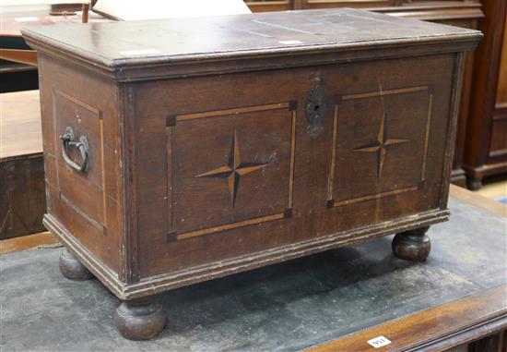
sensor-to-bun foot at [140, 319] distance (meters): 1.92
the chest front panel at [285, 154] distance from viewpoint (meters): 1.96
the brass hardware at [77, 146] z-depth (meters): 1.92
the hinged lid depth estimate (meters): 1.92
distance between the chest front panel at [285, 154] and the hinged lid at [242, 42] (meters): 0.20
lens-to-wooden coffer distance (meters): 1.90
